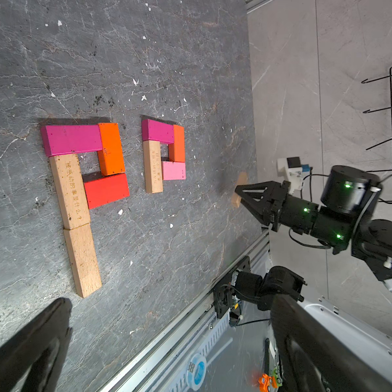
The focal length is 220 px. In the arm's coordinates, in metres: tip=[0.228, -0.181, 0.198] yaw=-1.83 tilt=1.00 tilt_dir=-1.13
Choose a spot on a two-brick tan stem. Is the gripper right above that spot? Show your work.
Two-brick tan stem: pixel (76, 224)
Spot straight below the gripper: (27, 257)
Gap right in the image ≈ 0.041 m
Gap up in the image ≈ 0.029 m
Image right, in the arm's axes = (cos(yaw), sin(yaw)) = (cos(-1.83), sin(-1.83)) = (-0.256, -0.967)
Image up, in the arm's axes = (-sin(yaw), cos(yaw)) = (0.967, -0.256)
Move = gap right × image right + gap up × image up = 0.041 × (-0.256, -0.967) + 0.029 × (0.967, -0.256) = (0.018, -0.047) m
Target = tip + move = (0.228, -0.181) + (0.018, -0.047) = (0.246, -0.228) m
Length of the move = √(0.018² + (-0.047)²) = 0.050 m
Lined up (within 0.02 m)? 0.050 ≥ 0.02, so no
